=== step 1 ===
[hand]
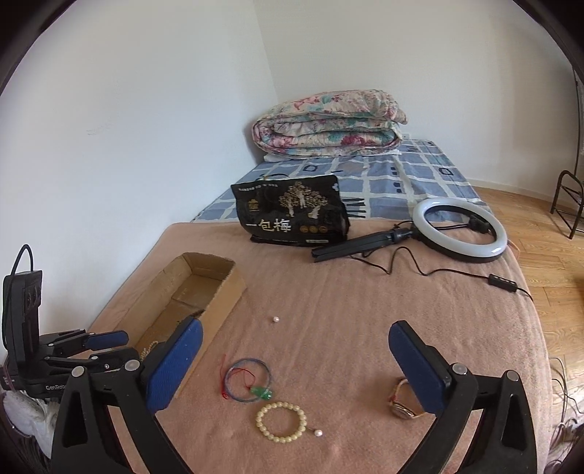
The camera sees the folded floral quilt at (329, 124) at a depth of 91.2 centimetres.
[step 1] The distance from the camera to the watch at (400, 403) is 20.3 centimetres.
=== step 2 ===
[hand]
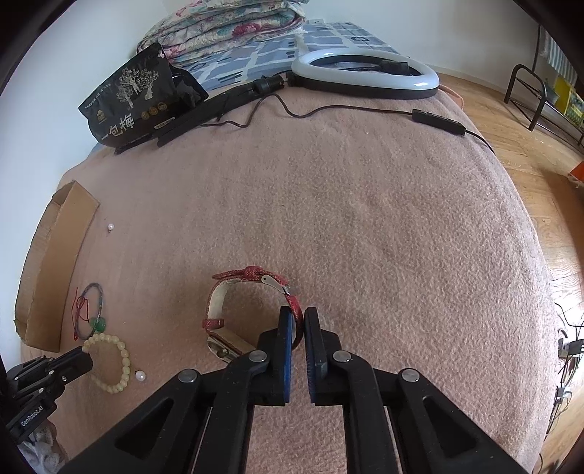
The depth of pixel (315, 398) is 6.7 centimetres.
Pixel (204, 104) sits 25.4 centimetres from the camera.
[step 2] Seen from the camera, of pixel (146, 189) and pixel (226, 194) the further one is pixel (146, 189).
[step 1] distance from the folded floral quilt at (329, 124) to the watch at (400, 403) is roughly 105.4 centimetres
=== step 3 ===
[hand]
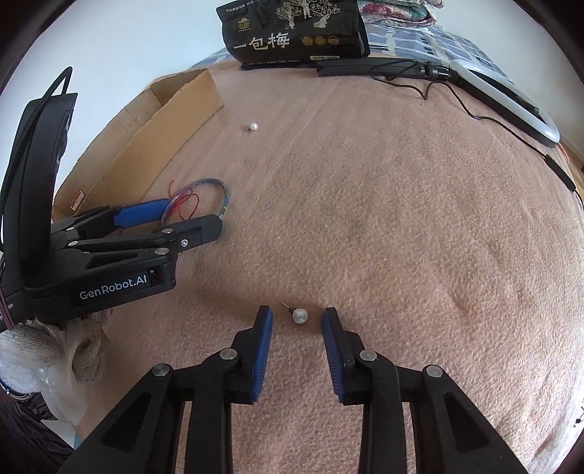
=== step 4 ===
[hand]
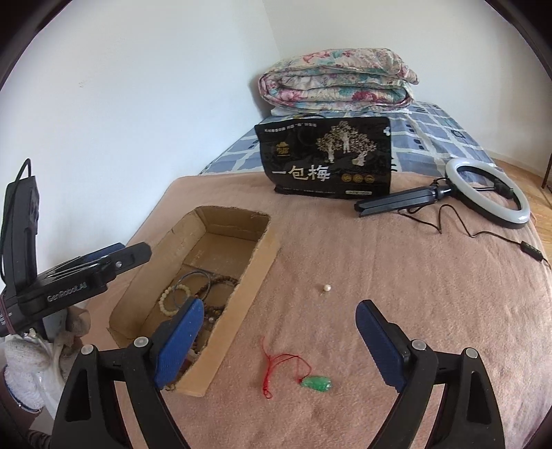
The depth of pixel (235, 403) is 18.4 centimetres.
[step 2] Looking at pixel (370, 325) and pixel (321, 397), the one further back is pixel (370, 325).
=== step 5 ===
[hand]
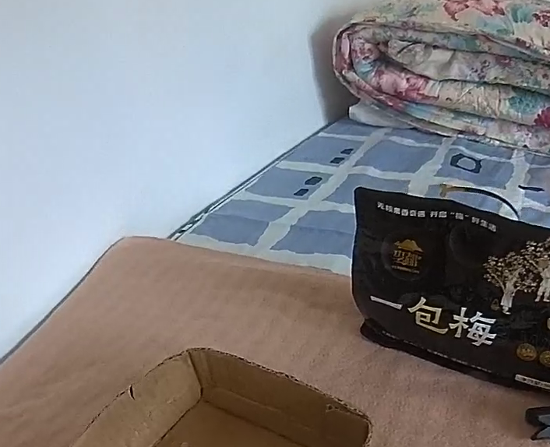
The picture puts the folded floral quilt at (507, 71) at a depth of 87.3 centimetres.
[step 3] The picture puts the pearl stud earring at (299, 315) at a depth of 12.2 centimetres.
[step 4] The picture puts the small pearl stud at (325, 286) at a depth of 26.2 centimetres.
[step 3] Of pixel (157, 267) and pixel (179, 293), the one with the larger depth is pixel (179, 293).
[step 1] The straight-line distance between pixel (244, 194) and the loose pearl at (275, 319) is 27.2 centimetres.
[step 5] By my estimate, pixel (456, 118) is 96.5 centimetres from the camera.
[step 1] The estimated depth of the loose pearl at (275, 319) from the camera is 34.7 centimetres.
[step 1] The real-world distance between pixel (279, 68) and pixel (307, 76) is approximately 20.6 centimetres.
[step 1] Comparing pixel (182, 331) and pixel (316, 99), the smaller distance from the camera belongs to pixel (182, 331).
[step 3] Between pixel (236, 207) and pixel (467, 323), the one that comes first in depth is pixel (467, 323).
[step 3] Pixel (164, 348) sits 13.3 centimetres from the camera.
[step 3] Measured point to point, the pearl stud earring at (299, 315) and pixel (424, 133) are 20.3 centimetres apart.
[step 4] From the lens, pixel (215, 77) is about 63.0 centimetres away.
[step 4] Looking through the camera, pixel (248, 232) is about 34.1 centimetres away.
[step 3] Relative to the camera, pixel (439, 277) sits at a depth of 11.9 centimetres.
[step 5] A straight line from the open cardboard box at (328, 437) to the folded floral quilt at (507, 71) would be 85.7 centimetres long.
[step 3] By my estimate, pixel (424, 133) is 17.0 centimetres from the camera.
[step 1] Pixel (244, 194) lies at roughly 46.6 centimetres from the camera.
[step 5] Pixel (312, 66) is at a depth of 103.6 centimetres.
